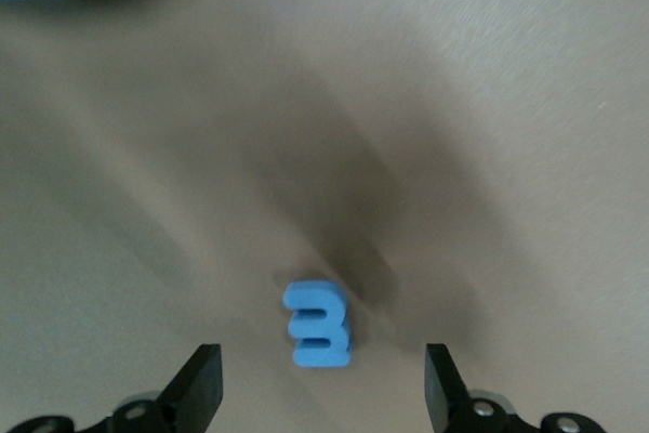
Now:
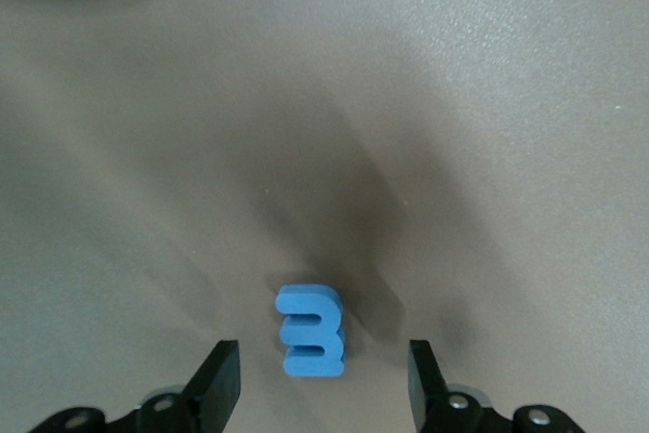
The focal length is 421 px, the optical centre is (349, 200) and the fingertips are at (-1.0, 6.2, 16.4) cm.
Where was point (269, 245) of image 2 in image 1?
[276, 243]
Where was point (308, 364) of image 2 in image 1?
[316, 355]
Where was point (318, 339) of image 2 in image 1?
[324, 332]
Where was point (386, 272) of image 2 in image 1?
[394, 262]
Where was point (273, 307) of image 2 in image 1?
[281, 303]
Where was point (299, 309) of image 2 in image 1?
[305, 304]
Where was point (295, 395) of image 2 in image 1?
[305, 385]
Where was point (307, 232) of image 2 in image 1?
[314, 226]
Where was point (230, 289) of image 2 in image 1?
[241, 286]
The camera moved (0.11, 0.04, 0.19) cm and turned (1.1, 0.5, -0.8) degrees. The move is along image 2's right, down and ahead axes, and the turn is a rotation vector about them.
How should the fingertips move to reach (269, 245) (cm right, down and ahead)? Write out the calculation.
Match in image 1: (276, 243)
Lens distortion: small
Without the rotation = (276, 243) rotated by (-1.1, -0.5, 0.8) degrees = (271, 250)
Shift in y = 250 - 245 = 5 px, too small to triangulate
Depth: about 15.4 cm
Right of the camera = (x - centre x) * depth / focal length = (269 - 349) * 15.4 / 421 = -2.9 cm
Down from the camera = (y - centre y) * depth / focal length = (245 - 200) * 15.4 / 421 = 1.6 cm
From the fingertips = (right, down, depth) - fingertips = (-2.9, 1.6, 15.4) - (-1.0, 6.2, 16.4) = (-1.9, -4.6, -1.0) cm
Between the fingers? no
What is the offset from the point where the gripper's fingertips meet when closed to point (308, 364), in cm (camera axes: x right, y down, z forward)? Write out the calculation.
Match in image 1: (316, 355)
Lens distortion: small
Without the rotation = (316, 355) rotated by (-1.1, -0.5, 0.8) degrees = (310, 364)
Shift in x = 310 - 308 = 2 px, too small to triangulate
Depth: about 15.9 cm
Right of the camera = (x - centre x) * depth / focal length = (308 - 349) * 15.9 / 421 = -1.5 cm
Down from the camera = (y - centre y) * depth / focal length = (364 - 200) * 15.9 / 421 = 6.2 cm
From the fingertips = (right, down, depth) - fingertips = (-1.5, 6.2, 15.9) - (-1.0, 6.2, 16.4) = (-0.5, 0.0, -0.5) cm
Between the fingers? yes
